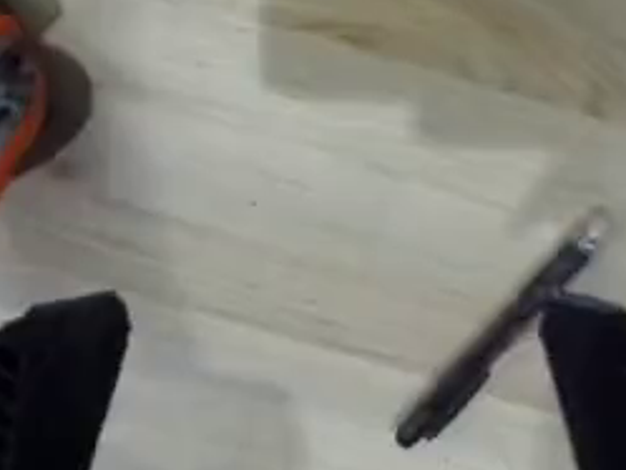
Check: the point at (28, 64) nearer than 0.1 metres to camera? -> nope
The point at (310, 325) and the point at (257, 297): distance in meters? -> 0.026 metres
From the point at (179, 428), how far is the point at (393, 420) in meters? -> 0.105 metres
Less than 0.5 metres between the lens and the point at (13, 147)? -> yep
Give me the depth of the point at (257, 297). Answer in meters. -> 0.405 metres
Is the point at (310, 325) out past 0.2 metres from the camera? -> yep
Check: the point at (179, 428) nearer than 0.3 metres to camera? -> nope
